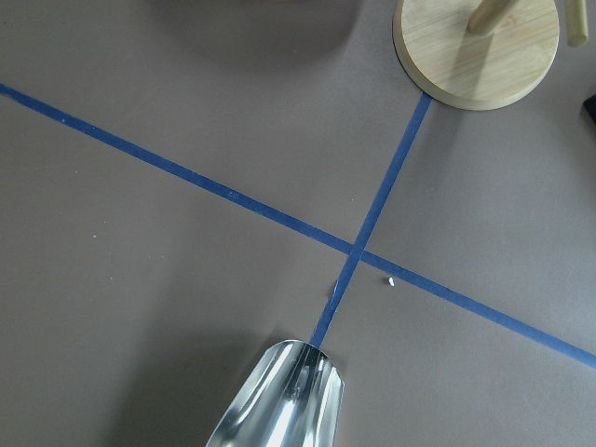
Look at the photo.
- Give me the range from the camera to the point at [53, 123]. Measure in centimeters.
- 38.3 centimeters
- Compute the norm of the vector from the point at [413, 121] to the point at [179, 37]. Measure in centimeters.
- 22.6 centimeters
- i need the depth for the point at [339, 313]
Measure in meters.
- 0.373 meters
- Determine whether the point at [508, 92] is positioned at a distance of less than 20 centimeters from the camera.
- no
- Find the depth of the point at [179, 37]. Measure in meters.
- 0.393 meters
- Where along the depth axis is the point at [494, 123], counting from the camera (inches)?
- 15.4 inches
